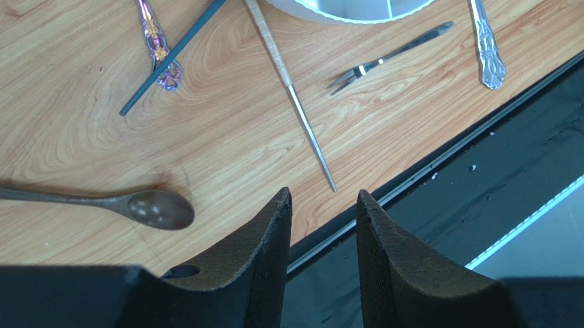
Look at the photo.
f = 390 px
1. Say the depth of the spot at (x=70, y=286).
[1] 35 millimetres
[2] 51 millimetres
[1]
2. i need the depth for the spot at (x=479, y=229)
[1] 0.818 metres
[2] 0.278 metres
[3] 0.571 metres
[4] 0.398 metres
[4]
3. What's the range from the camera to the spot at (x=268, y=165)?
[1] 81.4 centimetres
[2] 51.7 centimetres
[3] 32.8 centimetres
[3]
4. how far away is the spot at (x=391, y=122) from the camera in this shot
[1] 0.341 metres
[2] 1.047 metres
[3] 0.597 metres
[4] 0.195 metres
[1]
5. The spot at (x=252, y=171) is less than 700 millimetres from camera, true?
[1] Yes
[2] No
[1]
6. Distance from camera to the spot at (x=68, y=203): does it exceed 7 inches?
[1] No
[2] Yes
[2]
